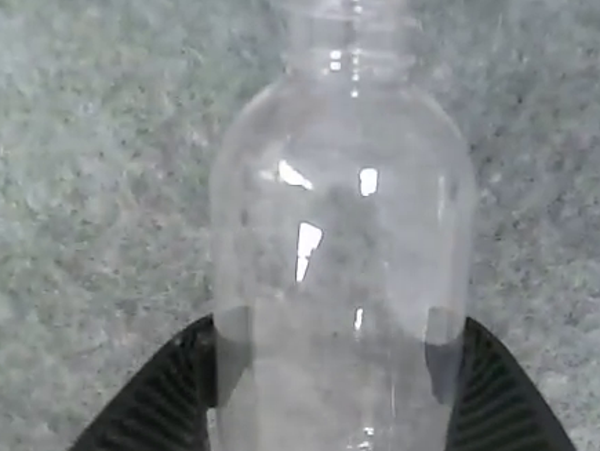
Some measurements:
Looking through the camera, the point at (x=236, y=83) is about 5.9 inches away.
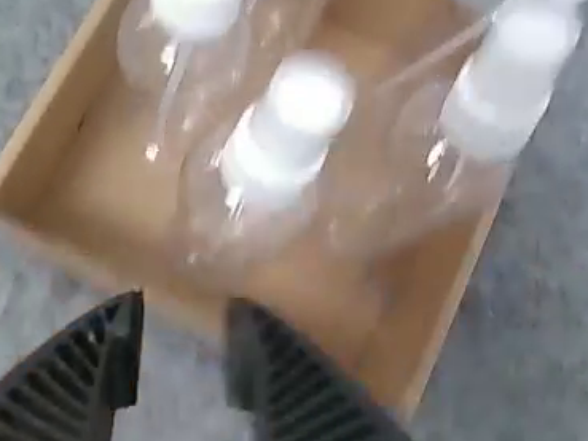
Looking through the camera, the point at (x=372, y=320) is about 12.7 inches away.
